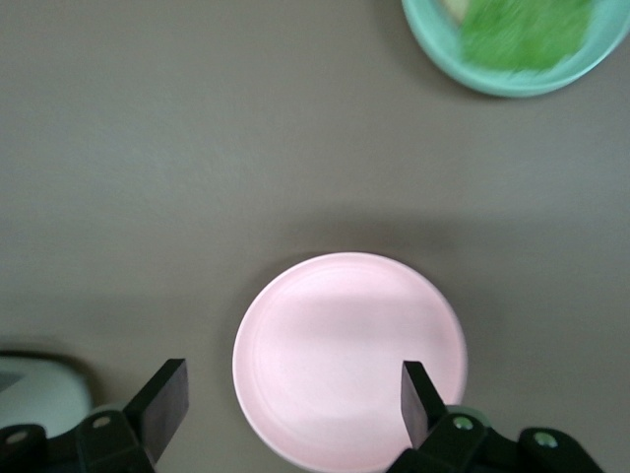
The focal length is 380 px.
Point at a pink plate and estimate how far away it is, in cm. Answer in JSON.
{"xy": [327, 335], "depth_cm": 34.5}
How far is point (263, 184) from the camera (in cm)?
33.4
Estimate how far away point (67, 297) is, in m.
0.338
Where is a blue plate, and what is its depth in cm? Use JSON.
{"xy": [436, 32], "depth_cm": 31.4}
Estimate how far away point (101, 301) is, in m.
0.339
